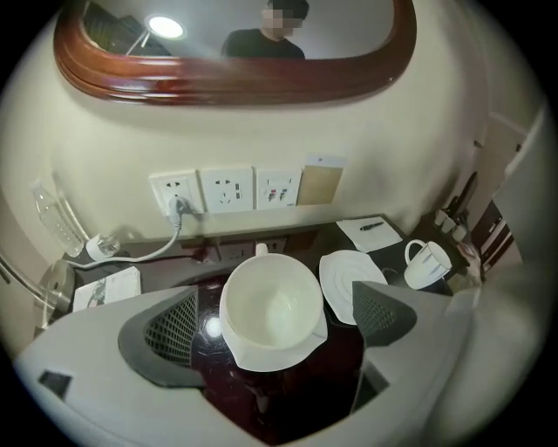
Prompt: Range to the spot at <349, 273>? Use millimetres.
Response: 219

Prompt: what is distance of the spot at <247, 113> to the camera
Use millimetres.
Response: 164

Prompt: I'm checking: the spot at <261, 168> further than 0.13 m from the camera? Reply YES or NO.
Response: YES

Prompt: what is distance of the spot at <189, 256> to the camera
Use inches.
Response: 8.9

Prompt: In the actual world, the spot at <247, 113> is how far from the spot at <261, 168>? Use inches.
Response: 3.7

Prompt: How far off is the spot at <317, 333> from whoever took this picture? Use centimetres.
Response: 13.9

